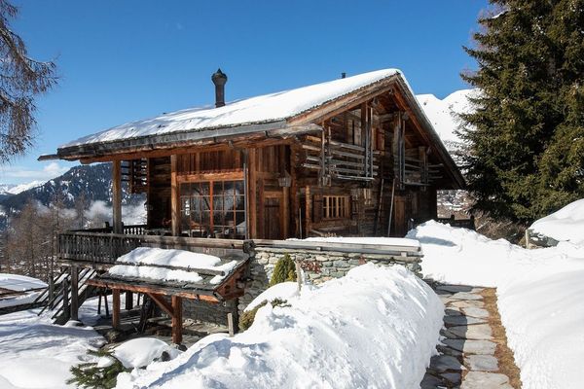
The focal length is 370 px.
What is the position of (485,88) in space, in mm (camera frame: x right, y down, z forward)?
(8245, -4548, 15688)

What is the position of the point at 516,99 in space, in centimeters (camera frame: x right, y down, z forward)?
(891, -377, 1460)

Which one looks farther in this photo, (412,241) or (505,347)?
(412,241)

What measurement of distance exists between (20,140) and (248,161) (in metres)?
6.06

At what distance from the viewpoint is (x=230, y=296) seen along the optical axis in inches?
361

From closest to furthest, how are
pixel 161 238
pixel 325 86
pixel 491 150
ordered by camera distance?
pixel 161 238, pixel 325 86, pixel 491 150

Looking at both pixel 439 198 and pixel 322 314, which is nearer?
pixel 322 314

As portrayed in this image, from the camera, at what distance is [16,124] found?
9.69m

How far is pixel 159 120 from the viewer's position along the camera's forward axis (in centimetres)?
1281

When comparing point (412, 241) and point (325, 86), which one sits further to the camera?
point (325, 86)

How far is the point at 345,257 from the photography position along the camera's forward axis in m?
8.83

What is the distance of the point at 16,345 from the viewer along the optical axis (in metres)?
11.4

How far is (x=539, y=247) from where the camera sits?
11.2 m

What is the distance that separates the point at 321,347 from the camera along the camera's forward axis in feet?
9.77

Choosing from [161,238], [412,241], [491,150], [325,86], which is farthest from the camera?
[491,150]

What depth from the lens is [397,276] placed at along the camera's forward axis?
594 cm

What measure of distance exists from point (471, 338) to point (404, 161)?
41.0 feet

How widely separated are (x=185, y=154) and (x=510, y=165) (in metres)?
13.4

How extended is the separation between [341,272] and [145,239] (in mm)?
6149

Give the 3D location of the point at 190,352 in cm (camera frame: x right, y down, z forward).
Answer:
(-93, 144, 336)

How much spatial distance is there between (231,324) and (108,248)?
666 centimetres

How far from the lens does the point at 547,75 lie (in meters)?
14.8

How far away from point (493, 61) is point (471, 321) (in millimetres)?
13612
